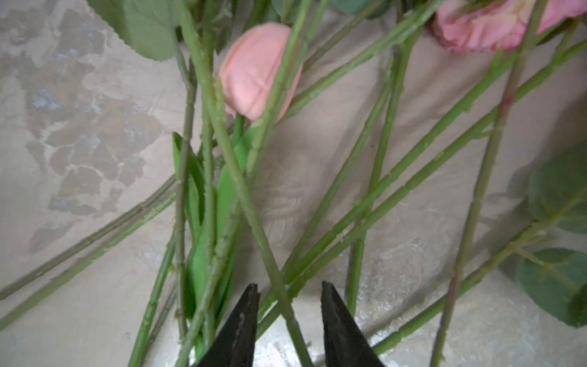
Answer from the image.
What is the range offset of point x=425, y=161 behind the pink tulip bud seen at x=257, y=69 (inches)? Tell me briefly. Roughly 1.7 inches.
Give the depth of point x=304, y=239 relative to the camera. Give it in inches. Tell me briefly. I'd estimate 5.0 inches.
Compute the depth of point x=478, y=69 in camera coordinates. Give it in inches. Tell me briefly. Its depth is about 5.1 inches.
